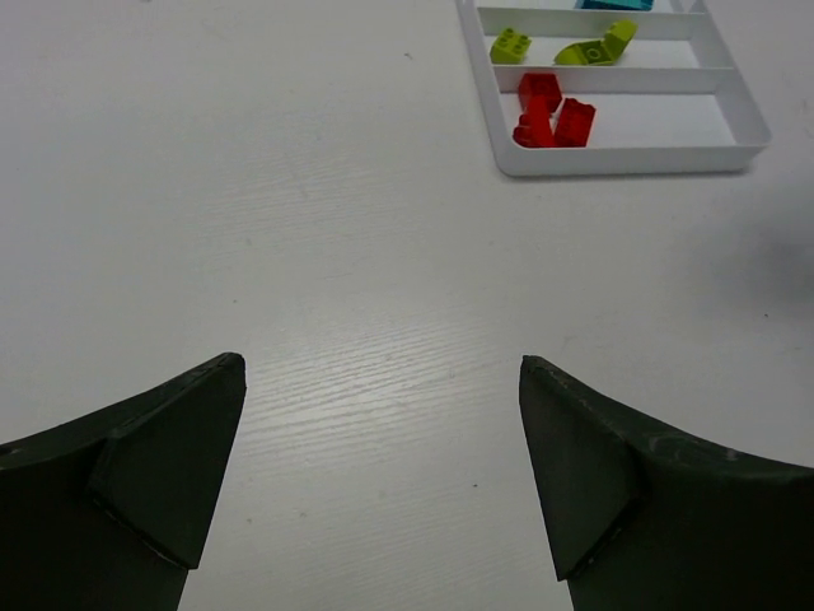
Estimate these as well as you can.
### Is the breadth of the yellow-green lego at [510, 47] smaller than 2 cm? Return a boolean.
false

